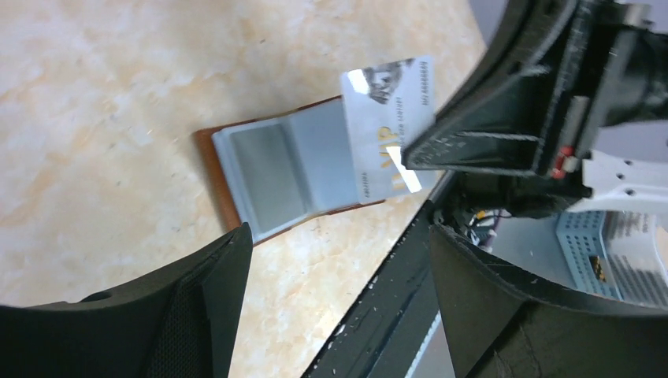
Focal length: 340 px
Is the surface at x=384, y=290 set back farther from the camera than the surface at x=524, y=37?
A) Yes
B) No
A
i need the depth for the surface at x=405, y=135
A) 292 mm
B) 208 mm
B
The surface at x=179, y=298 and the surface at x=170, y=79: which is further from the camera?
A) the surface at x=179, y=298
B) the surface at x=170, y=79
B
